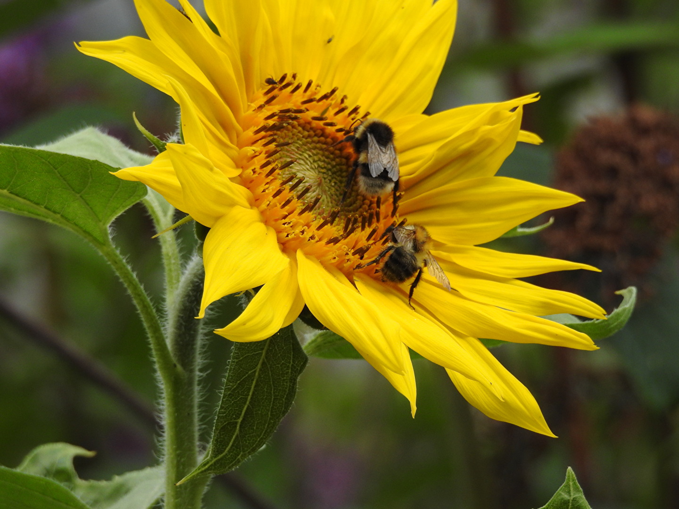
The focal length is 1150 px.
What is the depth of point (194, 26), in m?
0.23
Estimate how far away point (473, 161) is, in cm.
26.0
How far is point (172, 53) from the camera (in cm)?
22.8
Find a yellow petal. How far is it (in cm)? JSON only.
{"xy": [481, 208], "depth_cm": 25.8}
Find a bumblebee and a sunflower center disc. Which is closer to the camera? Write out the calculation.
Bumblebee: at (409, 258), depth: about 24.3 cm
Sunflower center disc: at (310, 174), depth: about 27.3 cm
Compare the depths: 24.3 < 27.3
Closer to the camera: bumblebee
